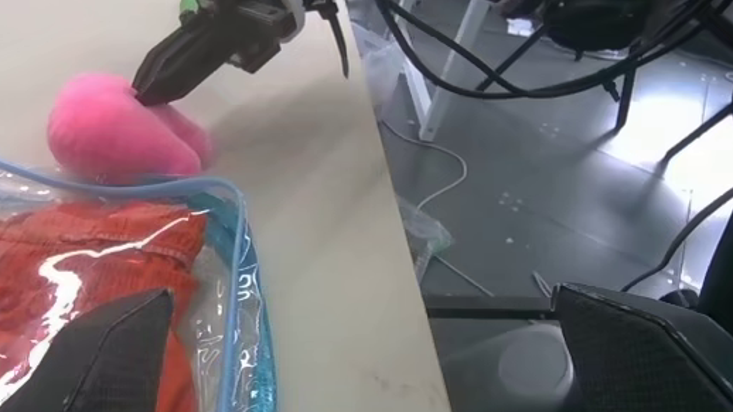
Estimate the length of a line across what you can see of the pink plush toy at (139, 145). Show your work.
True span ~ 8.4 cm
Opposite edges: (55, 103), (195, 173)
Span in the image = sqrt((195 - 55)**2 + (173 - 103)**2) = 157 px
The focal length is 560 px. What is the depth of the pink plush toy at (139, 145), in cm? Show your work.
Distance from the camera = focal length * true span / span in the image = 560 * 8.4 / 157 = 30.0 cm
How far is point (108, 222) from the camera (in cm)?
27.3
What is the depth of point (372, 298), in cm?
29.7
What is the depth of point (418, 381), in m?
0.268
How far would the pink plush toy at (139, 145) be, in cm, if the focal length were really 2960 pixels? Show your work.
Distance from the camera = focal length * true span / span in the image = 2960 * 8.4 / 157 = 158.4 cm
